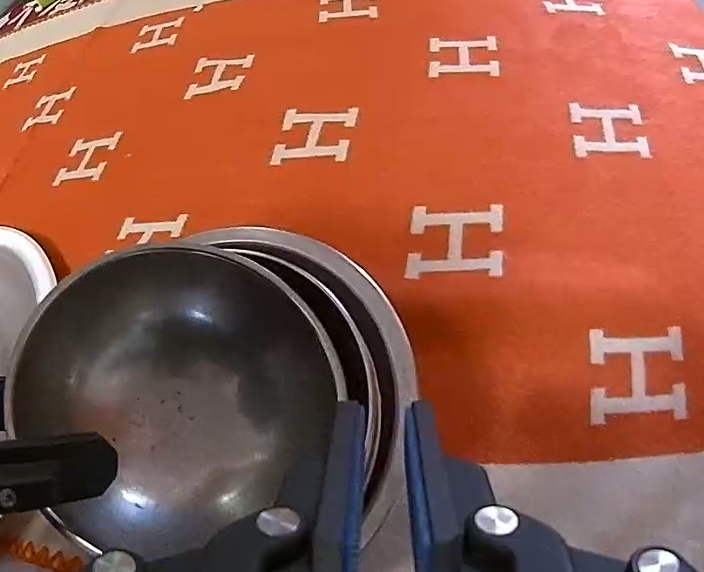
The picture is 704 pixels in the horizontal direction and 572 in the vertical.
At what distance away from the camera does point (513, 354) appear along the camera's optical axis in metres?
0.221

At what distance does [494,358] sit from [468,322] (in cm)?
2.0

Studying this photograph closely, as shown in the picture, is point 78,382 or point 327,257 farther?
point 327,257

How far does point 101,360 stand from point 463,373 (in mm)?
144

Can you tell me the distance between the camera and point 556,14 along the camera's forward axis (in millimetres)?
335

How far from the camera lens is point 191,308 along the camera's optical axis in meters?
0.161

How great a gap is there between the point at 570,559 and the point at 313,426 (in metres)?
0.088

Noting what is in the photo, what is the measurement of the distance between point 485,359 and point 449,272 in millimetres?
47

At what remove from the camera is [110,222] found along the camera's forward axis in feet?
1.002

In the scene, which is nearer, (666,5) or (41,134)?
(666,5)

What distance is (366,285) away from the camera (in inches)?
7.61

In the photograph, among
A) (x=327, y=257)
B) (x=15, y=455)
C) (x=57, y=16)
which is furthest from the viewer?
(x=57, y=16)

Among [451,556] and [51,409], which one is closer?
[451,556]

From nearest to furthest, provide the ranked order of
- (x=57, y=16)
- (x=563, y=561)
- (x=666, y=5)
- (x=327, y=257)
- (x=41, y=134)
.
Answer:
1. (x=563, y=561)
2. (x=327, y=257)
3. (x=666, y=5)
4. (x=41, y=134)
5. (x=57, y=16)

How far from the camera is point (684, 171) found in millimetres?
250

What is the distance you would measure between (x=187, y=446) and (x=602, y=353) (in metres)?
0.171

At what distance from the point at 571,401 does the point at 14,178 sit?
1.347 feet

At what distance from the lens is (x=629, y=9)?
1.078ft

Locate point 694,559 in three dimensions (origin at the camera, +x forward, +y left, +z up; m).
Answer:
(0.161, -0.136, -0.112)

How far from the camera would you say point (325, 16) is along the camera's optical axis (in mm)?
375

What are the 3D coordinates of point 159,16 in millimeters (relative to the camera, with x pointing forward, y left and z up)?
(434, 185, 253)

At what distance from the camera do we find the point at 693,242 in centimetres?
22.9

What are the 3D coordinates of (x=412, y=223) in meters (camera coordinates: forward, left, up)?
(0.264, -0.030, 0.031)
